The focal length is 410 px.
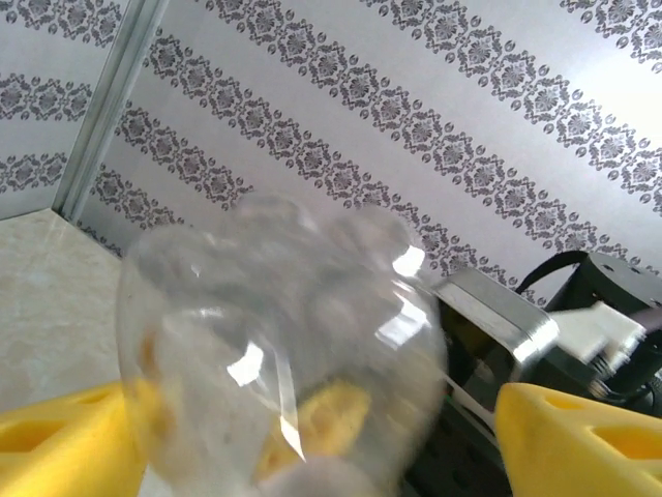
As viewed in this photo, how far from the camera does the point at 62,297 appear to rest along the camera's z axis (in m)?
0.596

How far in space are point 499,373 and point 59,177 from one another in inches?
32.51

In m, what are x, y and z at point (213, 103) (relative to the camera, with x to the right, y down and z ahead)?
(-0.185, -0.249, 0.680)

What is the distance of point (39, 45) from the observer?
1.788 ft

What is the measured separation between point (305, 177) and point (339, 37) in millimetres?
219

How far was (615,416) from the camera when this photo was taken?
0.073 meters

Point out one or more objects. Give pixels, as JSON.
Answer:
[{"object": "clear bottle", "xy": [273, 352]}]

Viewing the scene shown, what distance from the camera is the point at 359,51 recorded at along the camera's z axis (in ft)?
2.005

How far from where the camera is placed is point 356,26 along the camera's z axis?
1.974ft

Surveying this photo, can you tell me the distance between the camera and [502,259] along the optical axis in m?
0.665

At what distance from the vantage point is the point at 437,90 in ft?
1.992

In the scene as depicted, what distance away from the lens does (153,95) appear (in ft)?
2.285

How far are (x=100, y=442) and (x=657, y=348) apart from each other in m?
0.222

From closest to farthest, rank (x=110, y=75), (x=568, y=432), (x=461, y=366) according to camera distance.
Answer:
(x=568, y=432) → (x=461, y=366) → (x=110, y=75)

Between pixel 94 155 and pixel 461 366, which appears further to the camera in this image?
pixel 94 155

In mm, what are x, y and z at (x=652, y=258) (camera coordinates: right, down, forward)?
(505, 10, 619)

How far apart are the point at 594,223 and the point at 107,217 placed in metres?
0.857

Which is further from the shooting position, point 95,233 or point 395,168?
point 95,233
